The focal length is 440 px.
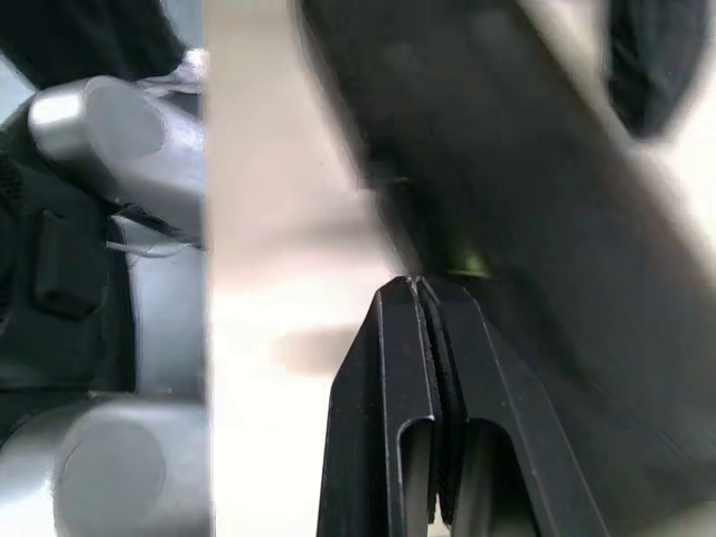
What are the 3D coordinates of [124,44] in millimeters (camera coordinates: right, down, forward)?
(-459, -449, 871)

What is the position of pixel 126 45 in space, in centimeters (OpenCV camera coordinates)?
(-45.6, -44.9, 87.5)

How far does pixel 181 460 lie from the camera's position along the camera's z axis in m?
0.271

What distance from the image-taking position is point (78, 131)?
29.1 cm

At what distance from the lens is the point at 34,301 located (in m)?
0.235

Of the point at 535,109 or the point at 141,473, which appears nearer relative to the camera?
the point at 535,109

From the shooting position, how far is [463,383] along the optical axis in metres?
0.062

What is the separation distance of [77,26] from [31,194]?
734mm

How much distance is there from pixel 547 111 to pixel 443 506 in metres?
0.114

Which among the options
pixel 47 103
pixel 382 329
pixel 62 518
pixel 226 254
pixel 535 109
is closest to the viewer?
pixel 382 329

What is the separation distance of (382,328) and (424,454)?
20 mm

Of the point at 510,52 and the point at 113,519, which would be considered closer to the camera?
the point at 510,52

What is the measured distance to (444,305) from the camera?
0.074 metres

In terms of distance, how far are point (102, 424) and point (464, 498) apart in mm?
261

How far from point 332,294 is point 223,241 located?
4.8cm

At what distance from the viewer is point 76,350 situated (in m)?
0.261

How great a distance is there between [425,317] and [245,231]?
108 mm

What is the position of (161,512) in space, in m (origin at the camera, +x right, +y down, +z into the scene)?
(-0.113, 0.143, 0.256)

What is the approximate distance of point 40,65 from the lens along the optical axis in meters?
0.788

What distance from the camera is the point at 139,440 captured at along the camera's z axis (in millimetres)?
263

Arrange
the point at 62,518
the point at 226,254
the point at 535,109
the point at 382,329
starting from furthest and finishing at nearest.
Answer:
the point at 62,518 → the point at 226,254 → the point at 535,109 → the point at 382,329

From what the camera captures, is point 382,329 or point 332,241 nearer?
point 382,329

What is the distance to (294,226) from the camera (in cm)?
16.6
